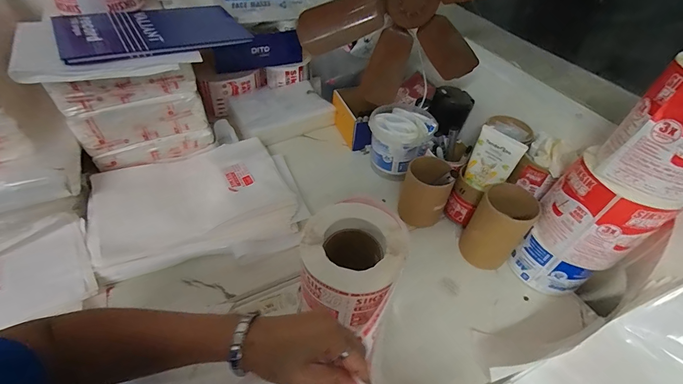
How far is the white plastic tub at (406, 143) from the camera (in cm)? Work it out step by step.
Edges: (399, 103), (399, 179)
Physical span ≈ 15.8 cm
Span in pixels = 179 − 103 = 76 px
Focal length ≈ 330 px
Distance = focal length × physical span ÷ span in pixels = 330 × 15.8 ÷ 76 = 68.6 cm
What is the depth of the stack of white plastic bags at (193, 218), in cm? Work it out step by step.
Edges: (87, 244), (296, 195)
Physical span ≈ 38.6 cm
Span in pixels = √((296 − 87)² + (244 − 195)²) = 215 px
Distance = focal length × physical span ÷ span in pixels = 330 × 38.6 ÷ 215 = 59.2 cm
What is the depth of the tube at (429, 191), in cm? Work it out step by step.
Edges: (438, 158), (410, 227)
Physical span ≈ 13.6 cm
Span in pixels = √((438 − 410)² + (227 − 158)²) = 74 px
Distance = focal length × physical span ÷ span in pixels = 330 × 13.6 ÷ 74 = 60.6 cm
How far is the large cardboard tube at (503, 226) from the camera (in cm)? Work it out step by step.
Edges: (522, 187), (477, 268)
Physical span ≈ 14.9 cm
Span in pixels = √((522 − 477)² + (268 − 187)²) = 93 px
Distance = focal length × physical span ÷ span in pixels = 330 × 14.9 ÷ 93 = 52.9 cm
